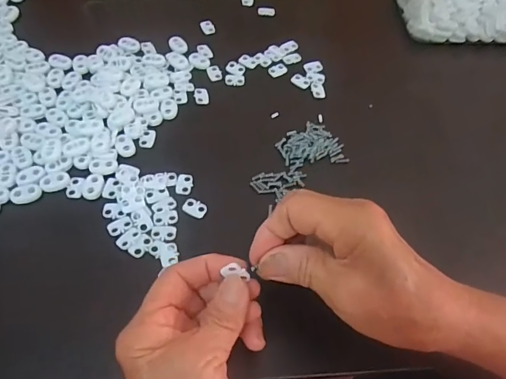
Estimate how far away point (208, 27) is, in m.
0.44
